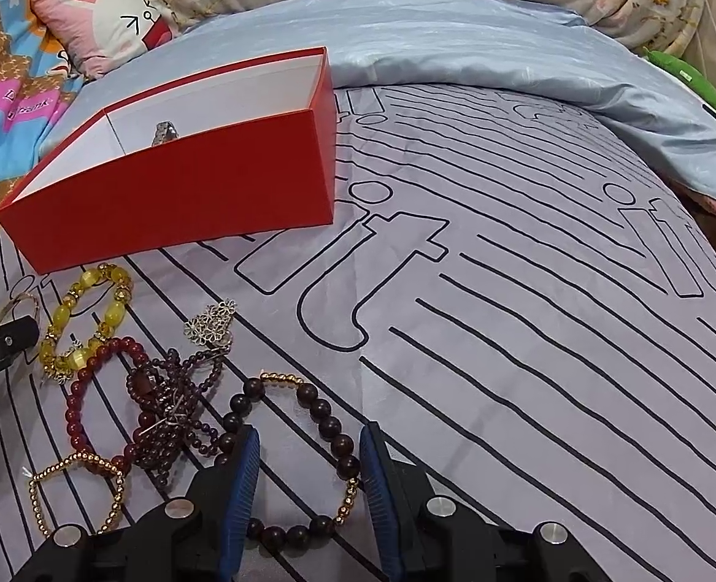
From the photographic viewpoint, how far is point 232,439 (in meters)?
0.13

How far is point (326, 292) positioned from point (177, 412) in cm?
8.3

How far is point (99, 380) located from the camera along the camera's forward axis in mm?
149

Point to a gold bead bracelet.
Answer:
[76,465]

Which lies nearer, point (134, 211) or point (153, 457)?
point (153, 457)

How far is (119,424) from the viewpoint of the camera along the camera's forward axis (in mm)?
134

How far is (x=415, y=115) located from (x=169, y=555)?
331mm

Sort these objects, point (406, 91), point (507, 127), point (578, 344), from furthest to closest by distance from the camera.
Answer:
1. point (406, 91)
2. point (507, 127)
3. point (578, 344)

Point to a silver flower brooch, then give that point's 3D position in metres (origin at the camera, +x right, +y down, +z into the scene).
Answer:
(214, 319), at (-0.065, 0.012, 0.165)

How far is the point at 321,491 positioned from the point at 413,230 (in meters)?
0.13

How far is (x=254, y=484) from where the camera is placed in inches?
4.13

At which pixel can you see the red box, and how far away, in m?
(186, 194), 0.180 m

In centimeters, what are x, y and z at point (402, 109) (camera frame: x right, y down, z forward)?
(4.3, -16.3, 31.3)

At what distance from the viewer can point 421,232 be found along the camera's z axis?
19.5 centimetres

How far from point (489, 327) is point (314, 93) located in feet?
0.46

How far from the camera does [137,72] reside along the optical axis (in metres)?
0.54

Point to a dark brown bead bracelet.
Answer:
(327, 416)

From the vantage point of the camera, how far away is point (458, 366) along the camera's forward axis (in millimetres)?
142

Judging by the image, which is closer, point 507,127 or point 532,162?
point 532,162

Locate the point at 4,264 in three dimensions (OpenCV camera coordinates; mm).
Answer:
(-314, -39, 232)

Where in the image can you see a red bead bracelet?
(79, 403)

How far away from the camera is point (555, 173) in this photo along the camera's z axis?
0.23 m
